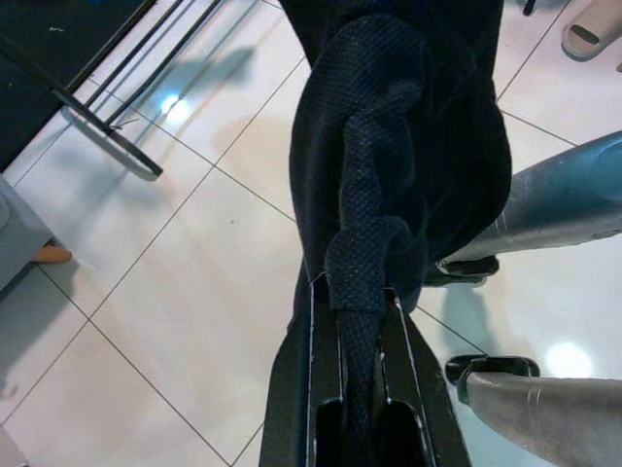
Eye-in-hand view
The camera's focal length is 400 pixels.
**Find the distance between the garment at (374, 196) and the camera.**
Approximately 0.088 m.

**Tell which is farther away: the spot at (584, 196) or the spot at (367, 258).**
The spot at (584, 196).

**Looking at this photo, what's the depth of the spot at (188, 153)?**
Approximately 1.056 m.

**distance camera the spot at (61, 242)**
Approximately 1.003 m.

